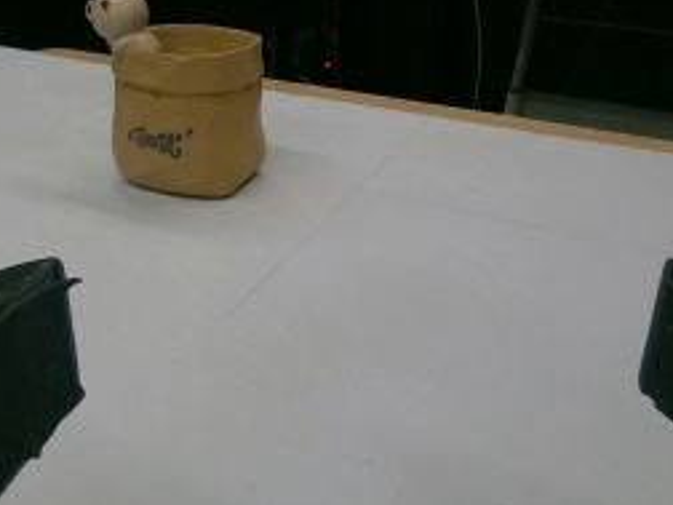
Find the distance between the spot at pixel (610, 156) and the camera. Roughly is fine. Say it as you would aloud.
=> Forty centimetres
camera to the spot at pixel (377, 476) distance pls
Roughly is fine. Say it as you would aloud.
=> Seventeen centimetres
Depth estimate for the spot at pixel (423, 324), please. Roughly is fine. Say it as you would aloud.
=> Twenty-three centimetres
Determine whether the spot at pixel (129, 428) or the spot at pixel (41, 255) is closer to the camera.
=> The spot at pixel (129, 428)
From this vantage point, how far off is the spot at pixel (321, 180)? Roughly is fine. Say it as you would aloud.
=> Thirty-four centimetres
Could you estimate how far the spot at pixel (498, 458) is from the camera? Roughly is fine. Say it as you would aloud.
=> Seventeen centimetres
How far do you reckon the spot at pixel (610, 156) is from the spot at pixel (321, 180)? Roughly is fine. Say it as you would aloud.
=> Twenty centimetres
